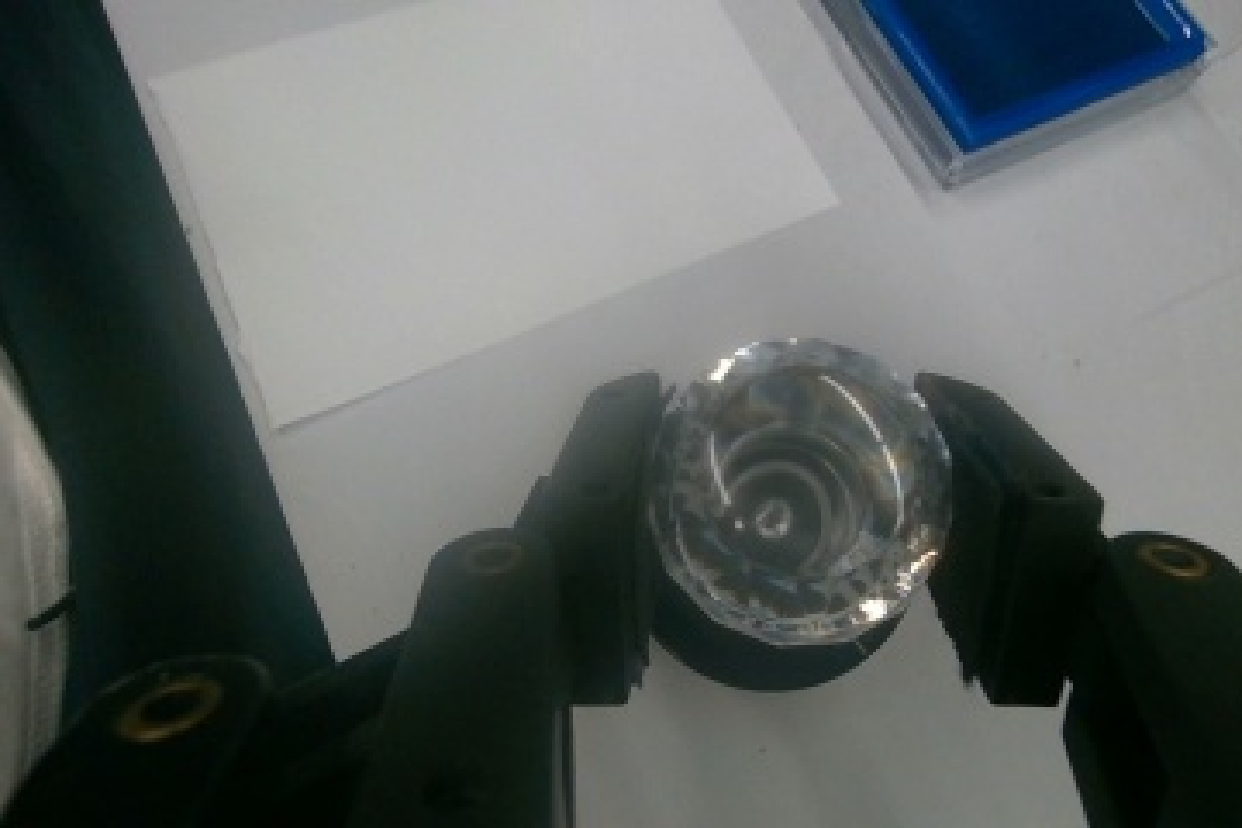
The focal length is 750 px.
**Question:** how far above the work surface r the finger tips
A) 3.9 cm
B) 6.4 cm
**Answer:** B

